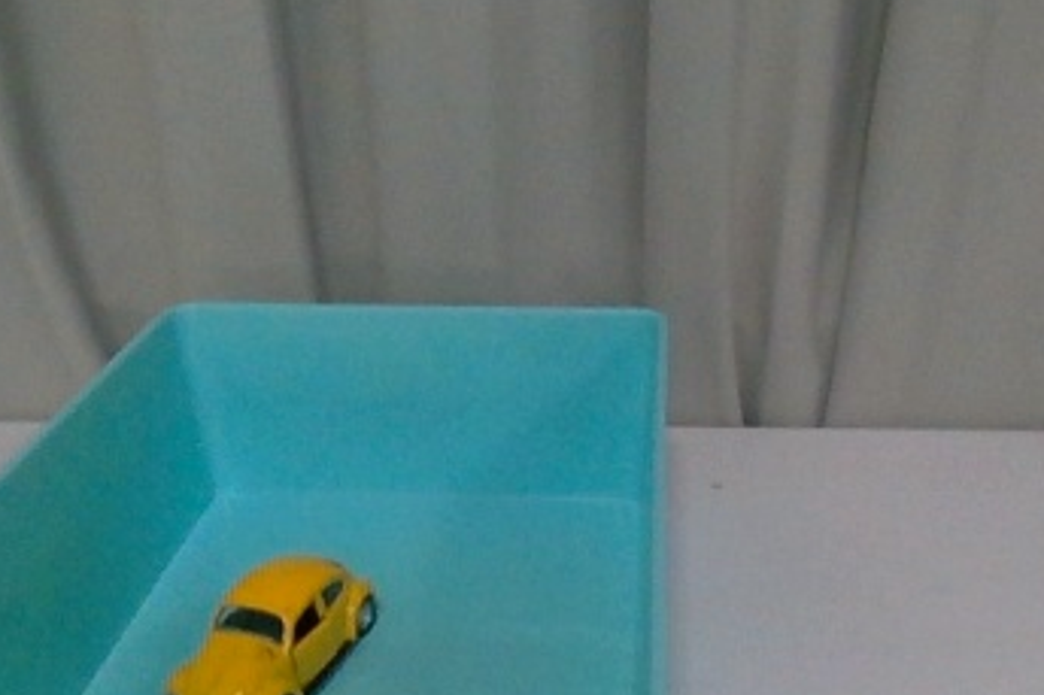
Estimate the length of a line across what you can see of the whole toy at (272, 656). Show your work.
Actual size ≈ 4.8 cm
Edge pixels: (216, 610), (315, 691)
Apparent size = √((315 - 216)² + (691 - 610)²) = 128 px
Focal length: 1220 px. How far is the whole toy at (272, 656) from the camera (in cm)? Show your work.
Depth = focal length × actual size / apparent size = 1220 × 4.8 / 128 = 45.8 cm
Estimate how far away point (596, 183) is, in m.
0.592
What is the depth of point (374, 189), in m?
0.600
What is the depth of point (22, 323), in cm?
62.3
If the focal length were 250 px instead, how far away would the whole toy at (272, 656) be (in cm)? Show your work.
Depth = focal length × actual size / apparent size = 250 × 4.8 / 128 = 9.4 cm
